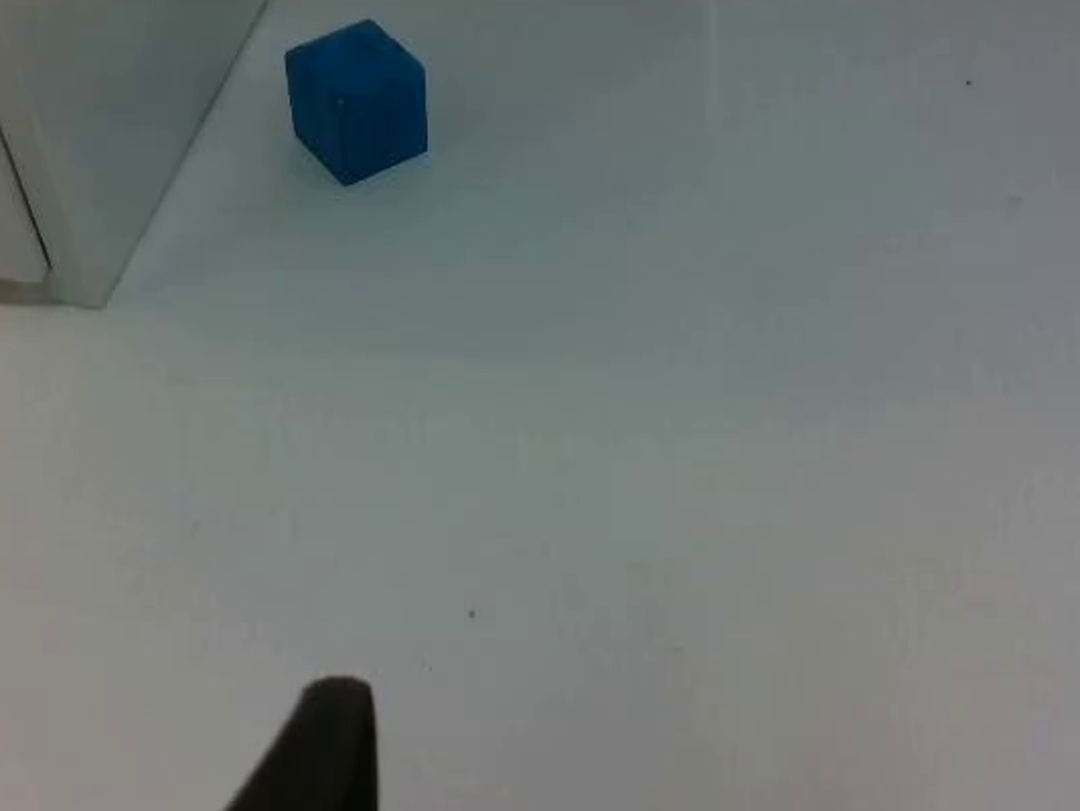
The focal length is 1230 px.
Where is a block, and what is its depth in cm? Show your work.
Location: (359, 102)
Opposite edges: (332, 33), (387, 168)
Apparent span = sqrt((387 - 332)**2 + (168 - 33)**2) = 146 px
True span ~ 6.9 cm
Depth = focal length * true span / apparent span = 1230 * 6.9 / 146 = 58.1 cm
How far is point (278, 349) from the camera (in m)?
0.53
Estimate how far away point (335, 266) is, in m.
0.56
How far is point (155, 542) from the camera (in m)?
0.47
